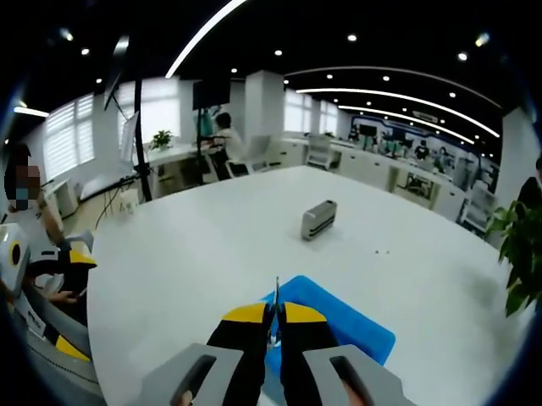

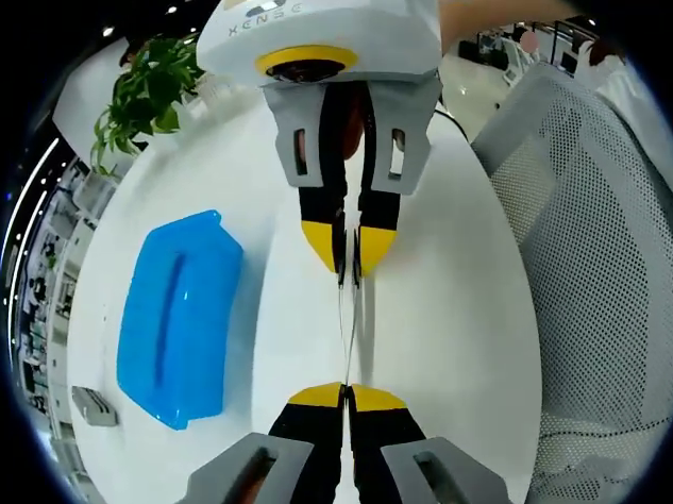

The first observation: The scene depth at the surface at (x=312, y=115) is 552 cm.
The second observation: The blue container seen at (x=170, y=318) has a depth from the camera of 18 cm.
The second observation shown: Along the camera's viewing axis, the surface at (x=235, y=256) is 19 cm out.
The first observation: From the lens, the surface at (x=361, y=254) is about 36 cm away.
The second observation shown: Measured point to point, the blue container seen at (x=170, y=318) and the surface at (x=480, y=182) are 35 cm apart.
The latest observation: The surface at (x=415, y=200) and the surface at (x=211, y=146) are 39 cm apart.
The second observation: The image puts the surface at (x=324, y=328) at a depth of 15 cm.
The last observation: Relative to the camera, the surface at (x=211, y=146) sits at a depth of 36 cm.
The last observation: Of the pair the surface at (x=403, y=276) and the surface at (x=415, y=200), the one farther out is the surface at (x=415, y=200).
